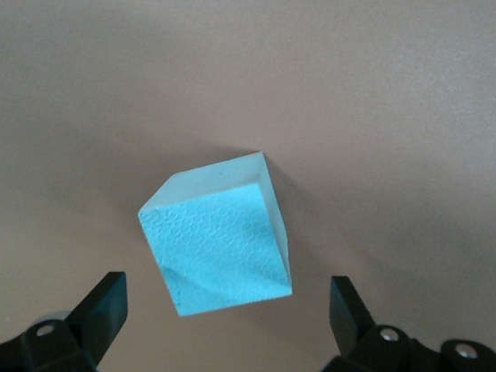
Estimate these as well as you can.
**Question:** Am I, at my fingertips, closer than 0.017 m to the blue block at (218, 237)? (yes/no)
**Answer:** no

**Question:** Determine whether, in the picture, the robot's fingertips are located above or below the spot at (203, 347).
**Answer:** above

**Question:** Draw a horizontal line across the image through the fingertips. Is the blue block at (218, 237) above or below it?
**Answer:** above

